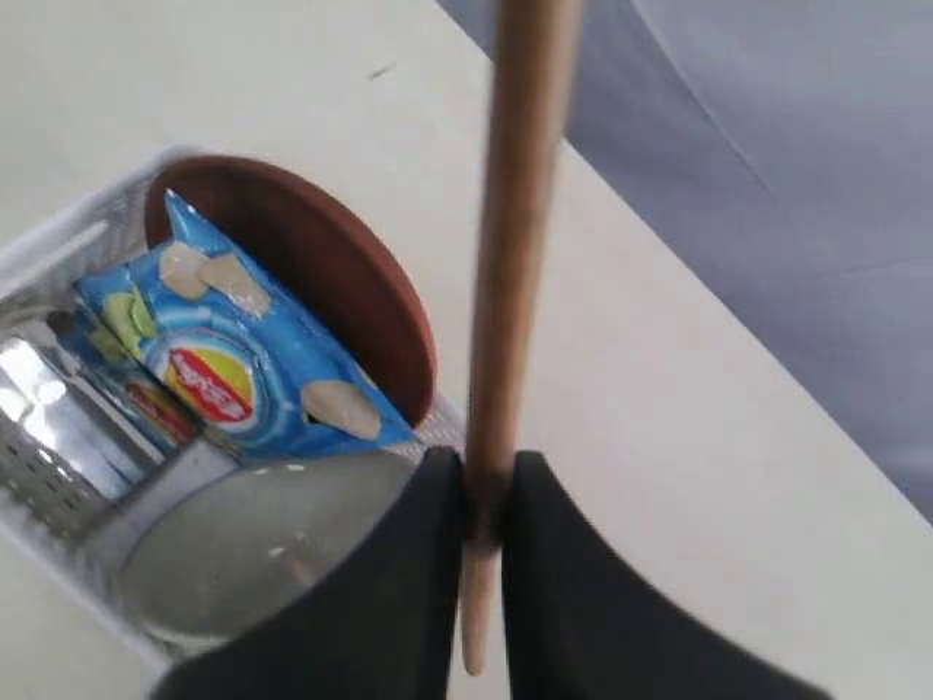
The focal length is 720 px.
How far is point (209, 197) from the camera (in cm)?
27.7
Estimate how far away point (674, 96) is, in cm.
73.0
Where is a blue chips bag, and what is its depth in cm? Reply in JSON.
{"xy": [277, 390], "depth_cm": 28.6}
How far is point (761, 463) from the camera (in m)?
0.536
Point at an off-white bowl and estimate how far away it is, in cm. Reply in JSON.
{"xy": [248, 543], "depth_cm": 32.4}
